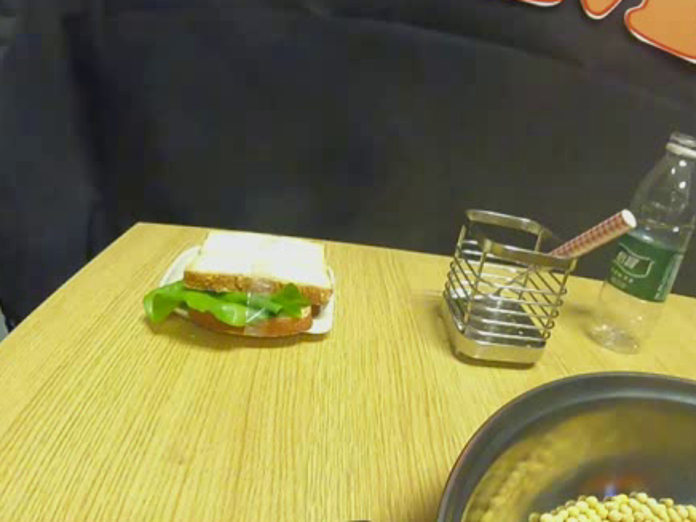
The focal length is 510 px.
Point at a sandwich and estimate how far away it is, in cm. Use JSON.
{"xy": [256, 276], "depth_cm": 32.4}
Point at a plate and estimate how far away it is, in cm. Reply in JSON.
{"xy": [328, 313], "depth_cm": 36.9}
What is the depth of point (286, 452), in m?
0.25
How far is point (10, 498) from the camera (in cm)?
17.4
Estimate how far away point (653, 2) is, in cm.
45.8
